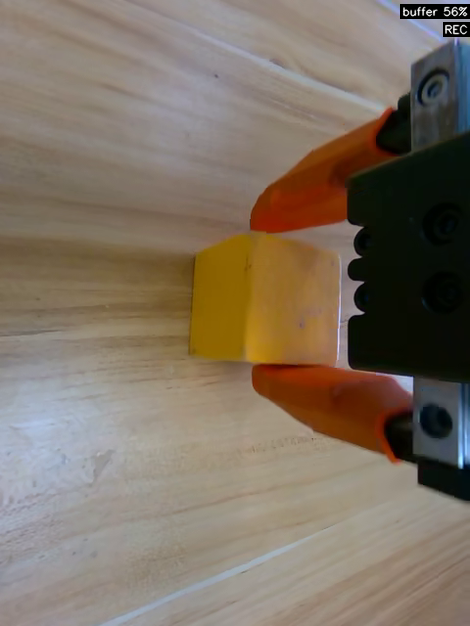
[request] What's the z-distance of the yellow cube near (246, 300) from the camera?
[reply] about 12 cm
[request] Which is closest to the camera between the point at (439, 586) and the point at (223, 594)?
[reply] the point at (223, 594)
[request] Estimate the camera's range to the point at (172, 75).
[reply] about 15 cm
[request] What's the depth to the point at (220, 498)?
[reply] about 15 cm
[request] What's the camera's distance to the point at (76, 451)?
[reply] about 12 cm
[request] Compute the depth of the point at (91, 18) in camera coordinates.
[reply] about 13 cm
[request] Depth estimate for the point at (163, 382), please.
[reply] about 14 cm
